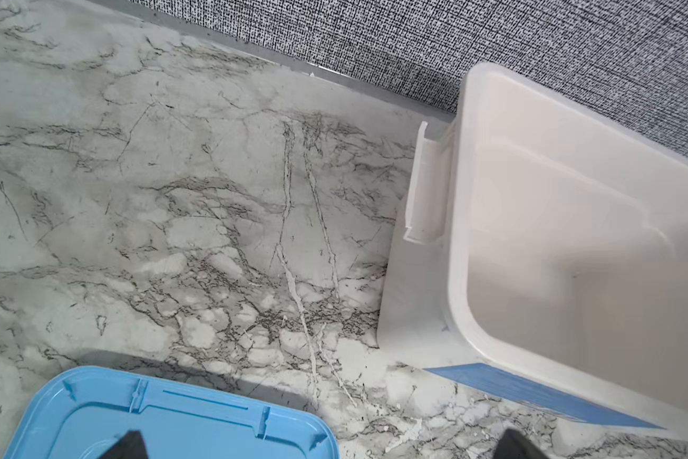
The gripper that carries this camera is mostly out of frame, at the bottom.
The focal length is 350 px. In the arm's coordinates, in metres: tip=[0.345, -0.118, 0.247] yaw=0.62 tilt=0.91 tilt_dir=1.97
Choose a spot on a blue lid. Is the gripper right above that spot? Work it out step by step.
Blue lid: at (243, 457)
Where the gripper would land: (239, 429)
Gap right in the picture ≈ 0.005 m
Gap up in the picture ≈ -0.019 m
Picture right, in the arm's axes = (cos(yaw), sin(yaw)) = (cos(0.62), sin(0.62)) = (0.814, 0.581)
Picture up, in the arm's axes = (-sin(yaw), cos(yaw)) = (-0.581, 0.814)
Move = gap right × picture right + gap up × picture up = 0.005 × (0.814, 0.581) + (-0.019) × (-0.581, 0.814) = (0.015, -0.013) m
Target = tip + move = (0.345, -0.118) + (0.015, -0.013) = (0.360, -0.131) m
Length of the move = √(0.015² + (-0.013)²) = 0.01985 m
Lined up (within 0.02 m)? 0.01985 < 0.02, so yes
